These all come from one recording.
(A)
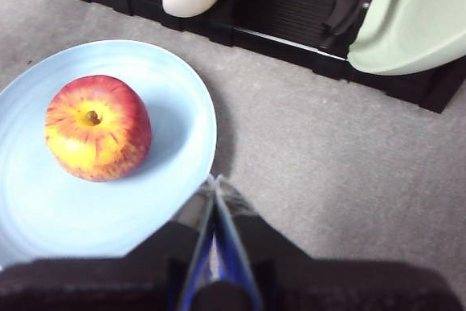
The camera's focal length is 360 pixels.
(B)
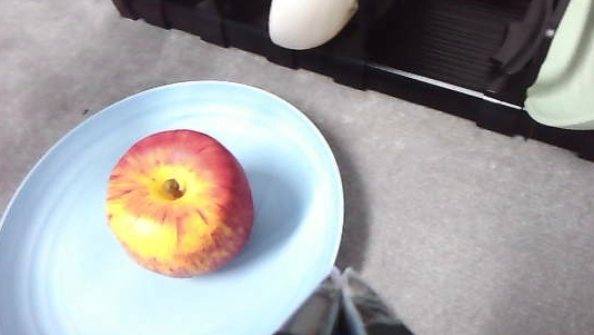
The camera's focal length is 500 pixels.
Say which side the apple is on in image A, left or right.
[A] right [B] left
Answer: [B] left
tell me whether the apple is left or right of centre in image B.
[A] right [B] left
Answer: [B] left
